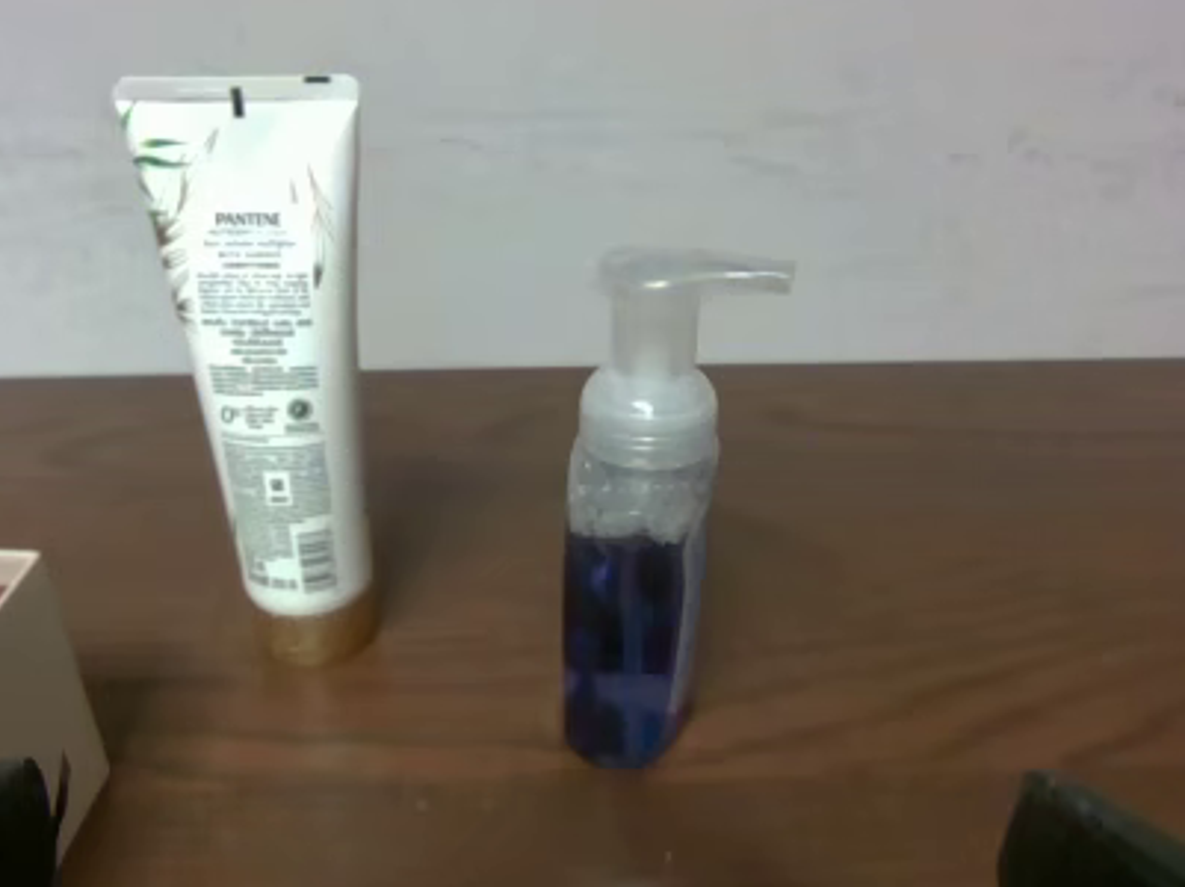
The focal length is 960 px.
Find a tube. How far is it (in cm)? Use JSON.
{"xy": [243, 143], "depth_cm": 29.0}
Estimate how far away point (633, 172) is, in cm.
55.3
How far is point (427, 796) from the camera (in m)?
0.32
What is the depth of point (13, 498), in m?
0.48
